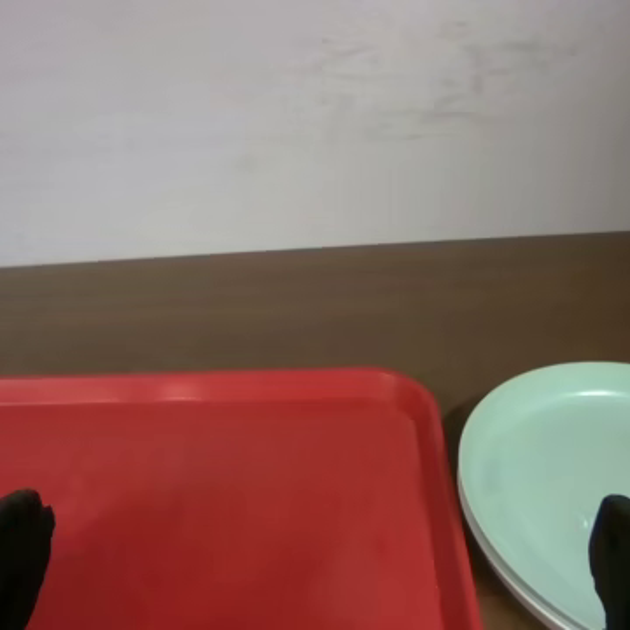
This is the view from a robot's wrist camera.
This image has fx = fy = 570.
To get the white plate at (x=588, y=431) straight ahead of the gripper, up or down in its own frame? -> down
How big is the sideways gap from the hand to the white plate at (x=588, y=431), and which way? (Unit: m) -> right 0.157 m
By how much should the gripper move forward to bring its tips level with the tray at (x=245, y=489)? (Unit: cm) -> 17.8 cm
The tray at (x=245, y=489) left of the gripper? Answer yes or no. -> yes
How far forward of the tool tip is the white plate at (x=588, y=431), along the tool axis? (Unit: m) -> 0.201 m
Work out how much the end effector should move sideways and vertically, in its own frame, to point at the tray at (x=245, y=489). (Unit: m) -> left 0.041 m, then down 0.153 m
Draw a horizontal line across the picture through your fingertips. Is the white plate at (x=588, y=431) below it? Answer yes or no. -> no
